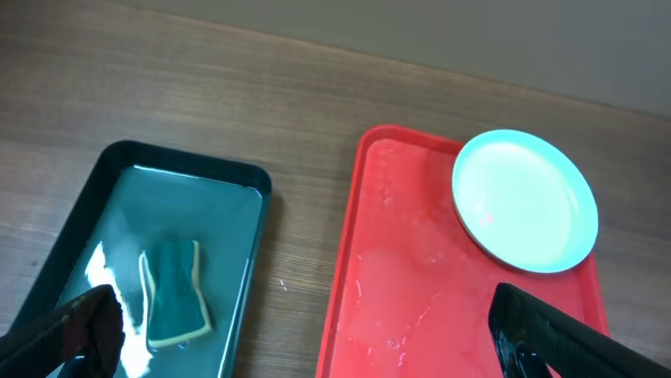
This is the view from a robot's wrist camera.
Prompt: I'm teleoperating. How do I nudge the gripper in its own frame to get to the green-topped sponge at <177, 322>?
Response: About 0.114 metres left, 0.191 metres down and 0.165 metres forward.

Prompt: How far are you from the red tray at <415, 276>? Measure from the fingertips.
Response: The gap is 0.343 metres.

